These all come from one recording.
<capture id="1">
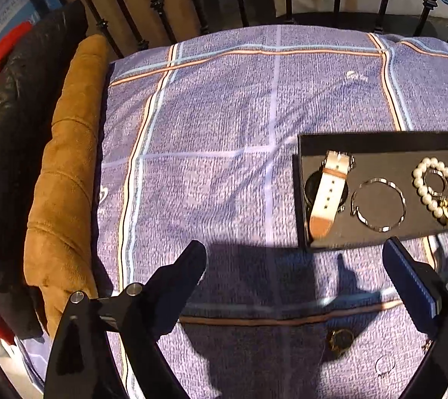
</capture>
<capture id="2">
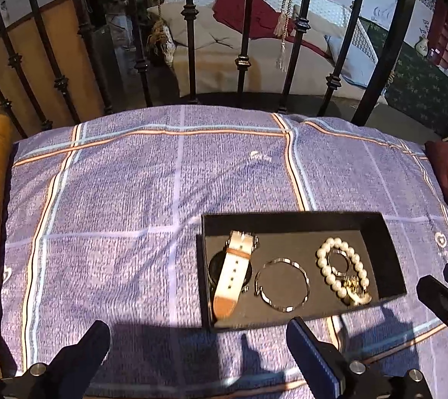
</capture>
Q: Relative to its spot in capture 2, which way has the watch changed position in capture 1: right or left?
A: right
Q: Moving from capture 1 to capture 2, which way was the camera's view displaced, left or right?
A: right
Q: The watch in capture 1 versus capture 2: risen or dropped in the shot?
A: risen
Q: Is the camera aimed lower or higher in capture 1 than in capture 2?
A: lower
